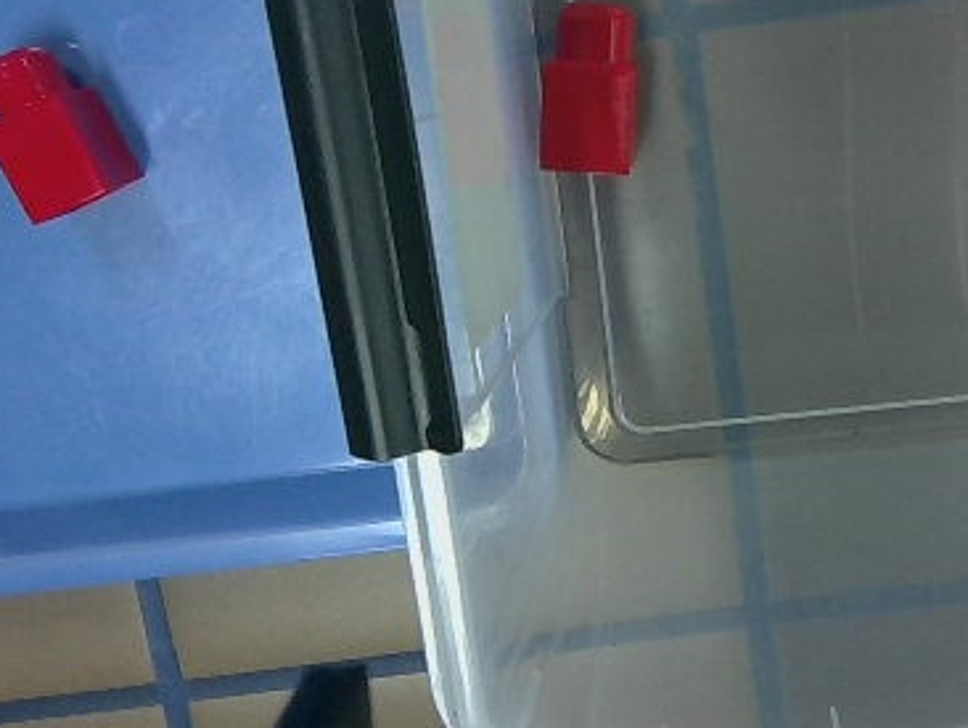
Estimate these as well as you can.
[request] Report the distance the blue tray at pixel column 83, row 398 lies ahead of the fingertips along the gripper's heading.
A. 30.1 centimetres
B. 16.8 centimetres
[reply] A
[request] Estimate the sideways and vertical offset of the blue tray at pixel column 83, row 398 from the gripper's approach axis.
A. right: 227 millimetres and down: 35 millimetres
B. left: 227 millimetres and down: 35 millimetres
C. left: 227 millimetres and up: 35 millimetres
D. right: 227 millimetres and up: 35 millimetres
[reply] B
